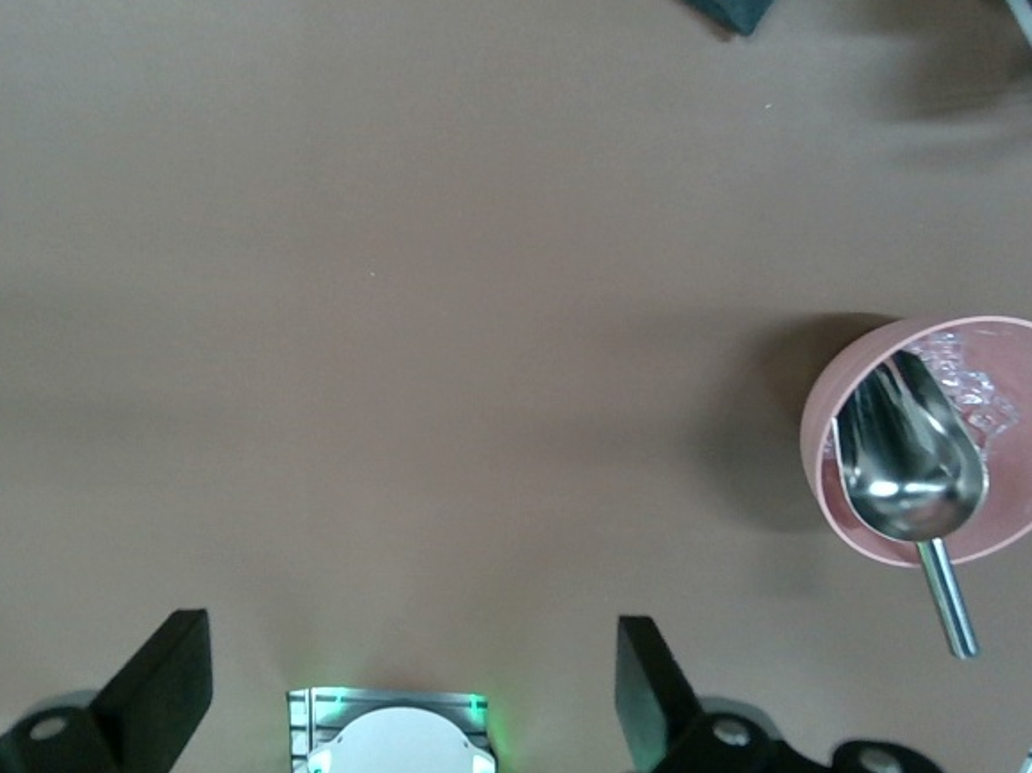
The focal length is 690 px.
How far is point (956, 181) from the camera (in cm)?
50.8
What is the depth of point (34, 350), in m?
0.546
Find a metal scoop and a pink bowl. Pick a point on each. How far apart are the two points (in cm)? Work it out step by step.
Metal scoop: at (909, 475), depth ≈ 51.8 cm
Pink bowl: at (838, 468), depth ≈ 54.4 cm
Difference in the image plane ≈ 4.1 cm
Depth difference = 54.4 − 51.8 = 2.6 cm
Distance = √(difference in the image plane² + depth difference²) = √(4.1² + 2.6²) = 4.9 cm
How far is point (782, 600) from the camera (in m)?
0.635
